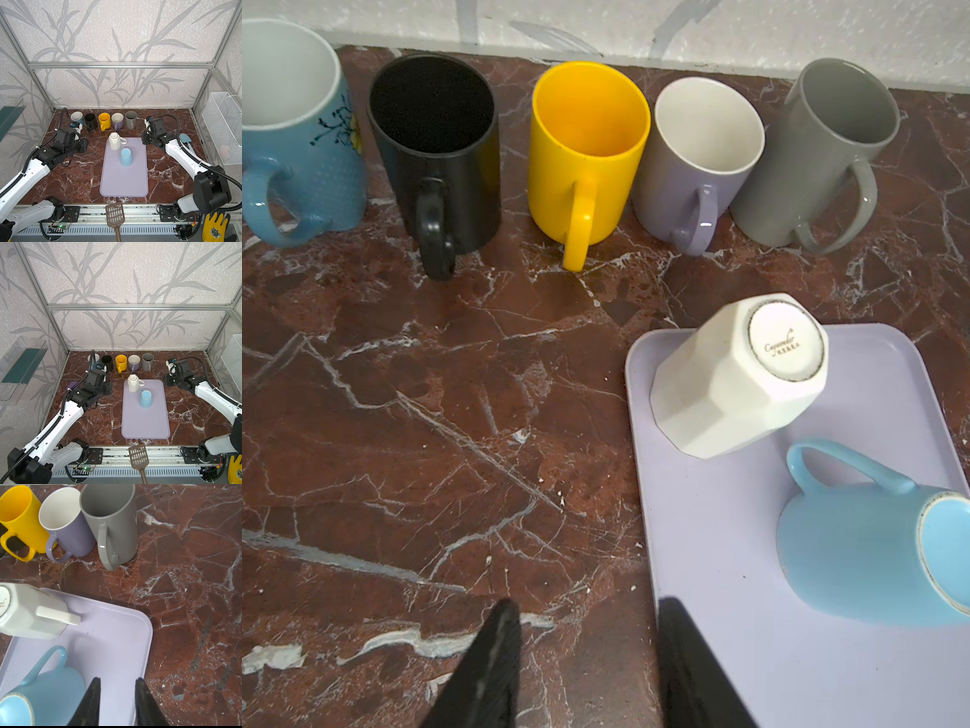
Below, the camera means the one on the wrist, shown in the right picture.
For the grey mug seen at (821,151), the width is 0.088 m.
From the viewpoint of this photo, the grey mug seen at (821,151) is 0.309 m away.
